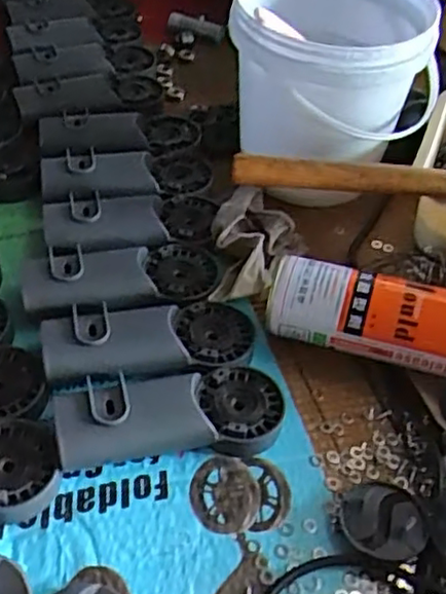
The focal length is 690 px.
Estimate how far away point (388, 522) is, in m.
0.451
